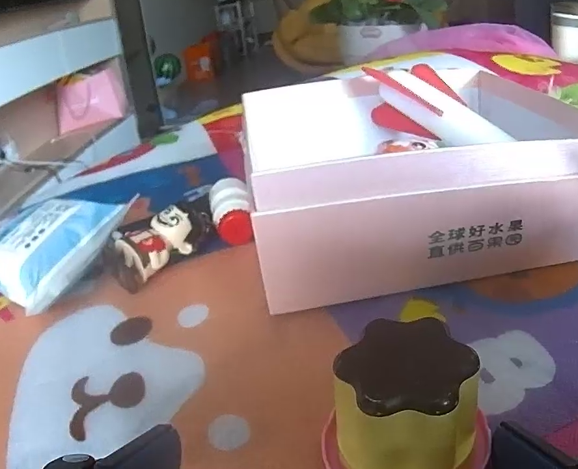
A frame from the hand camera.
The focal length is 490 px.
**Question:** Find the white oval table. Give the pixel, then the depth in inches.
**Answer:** I don't see the white oval table anywhere in the frame.

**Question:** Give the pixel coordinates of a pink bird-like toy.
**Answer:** The camera can't see the pink bird-like toy from here.

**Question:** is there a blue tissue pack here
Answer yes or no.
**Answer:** yes

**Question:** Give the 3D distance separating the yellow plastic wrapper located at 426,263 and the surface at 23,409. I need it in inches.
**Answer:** I don't see any yellow plastic wrapper in this image.

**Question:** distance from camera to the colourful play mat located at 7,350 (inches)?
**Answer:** 9.1 inches

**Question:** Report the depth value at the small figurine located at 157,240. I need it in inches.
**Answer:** 10.3 inches

